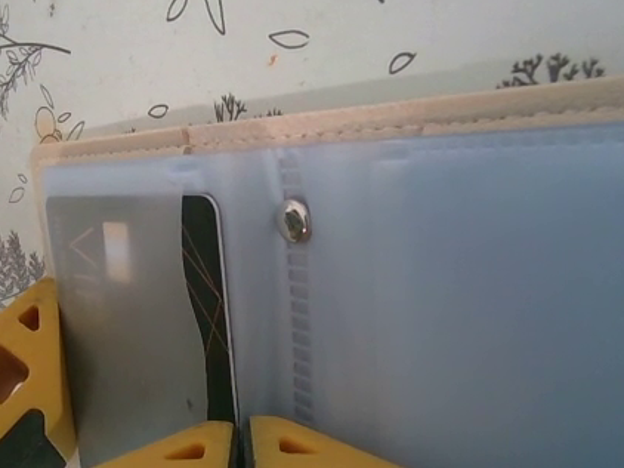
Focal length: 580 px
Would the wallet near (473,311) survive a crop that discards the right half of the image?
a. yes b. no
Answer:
b. no
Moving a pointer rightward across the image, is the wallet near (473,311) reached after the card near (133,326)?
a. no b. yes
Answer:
b. yes
